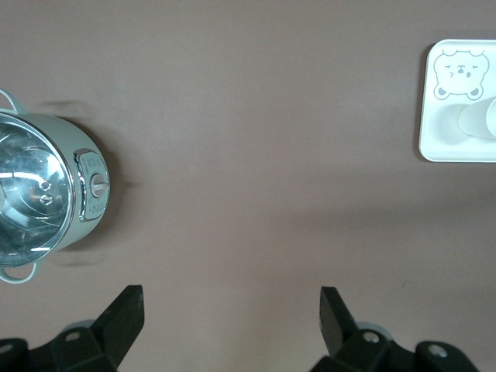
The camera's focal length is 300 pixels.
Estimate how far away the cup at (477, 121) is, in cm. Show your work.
Real span ≈ 5.9 cm
Opposite edges: (477, 102), (477, 136)
Apparent span = 136 − 102 = 34 px
Distance from the camera = focal length × real span / apparent span = 300 × 5.9 / 34 = 52.1 cm
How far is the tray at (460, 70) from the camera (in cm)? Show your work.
Real span ≈ 22.4 cm
Opposite edges: (457, 39), (457, 161)
Apparent span = 161 − 39 = 122 px
Distance from the camera = focal length × real span / apparent span = 300 × 22.4 / 122 = 55.1 cm
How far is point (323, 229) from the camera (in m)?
0.60
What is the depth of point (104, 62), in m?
0.55
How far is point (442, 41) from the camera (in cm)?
54.5
